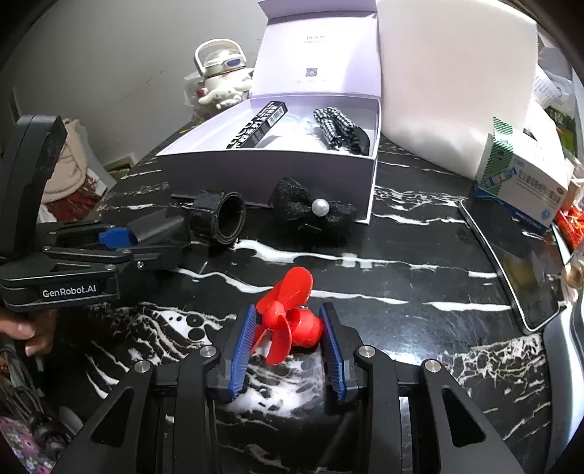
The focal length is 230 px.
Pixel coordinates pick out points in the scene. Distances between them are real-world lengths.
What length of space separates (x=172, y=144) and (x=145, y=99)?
0.672 meters

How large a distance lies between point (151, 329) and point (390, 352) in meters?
0.159

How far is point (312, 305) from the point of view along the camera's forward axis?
13.6 cm

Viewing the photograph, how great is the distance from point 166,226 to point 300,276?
11.3 centimetres

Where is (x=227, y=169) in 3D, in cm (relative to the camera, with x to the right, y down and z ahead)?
(-5.3, -7.1, 18.6)

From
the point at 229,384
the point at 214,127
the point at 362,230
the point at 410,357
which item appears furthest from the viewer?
the point at 214,127

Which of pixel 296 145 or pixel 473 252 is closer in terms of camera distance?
pixel 473 252

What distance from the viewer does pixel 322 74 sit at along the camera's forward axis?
277 millimetres

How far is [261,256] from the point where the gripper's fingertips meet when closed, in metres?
0.053

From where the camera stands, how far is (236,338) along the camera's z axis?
0.085 meters

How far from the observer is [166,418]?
0.092 meters

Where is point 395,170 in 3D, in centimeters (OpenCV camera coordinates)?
(12.3, -9.0, 22.6)

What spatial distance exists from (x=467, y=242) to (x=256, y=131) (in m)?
0.259

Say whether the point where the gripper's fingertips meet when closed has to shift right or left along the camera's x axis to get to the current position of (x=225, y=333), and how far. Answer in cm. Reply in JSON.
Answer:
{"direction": "left", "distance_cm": 2.8}

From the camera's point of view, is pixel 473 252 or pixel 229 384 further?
pixel 473 252

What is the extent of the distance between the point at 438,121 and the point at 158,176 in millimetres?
404

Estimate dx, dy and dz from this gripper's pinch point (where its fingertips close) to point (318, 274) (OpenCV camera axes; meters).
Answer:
(0.020, -0.020, 0.021)

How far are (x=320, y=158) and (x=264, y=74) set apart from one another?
0.301 metres

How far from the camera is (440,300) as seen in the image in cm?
12.2

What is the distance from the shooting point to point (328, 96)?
28.5 centimetres

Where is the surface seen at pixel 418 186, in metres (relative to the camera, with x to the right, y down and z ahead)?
(0.138, -0.066, 0.203)

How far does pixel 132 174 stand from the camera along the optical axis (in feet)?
1.109

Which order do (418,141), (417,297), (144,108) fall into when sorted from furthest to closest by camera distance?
1. (144,108)
2. (418,141)
3. (417,297)

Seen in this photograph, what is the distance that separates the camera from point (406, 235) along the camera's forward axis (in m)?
0.162

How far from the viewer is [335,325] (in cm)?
9.4

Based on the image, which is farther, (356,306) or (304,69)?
(304,69)

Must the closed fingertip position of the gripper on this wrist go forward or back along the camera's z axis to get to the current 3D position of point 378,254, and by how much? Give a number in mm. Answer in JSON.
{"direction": "forward", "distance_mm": 25}
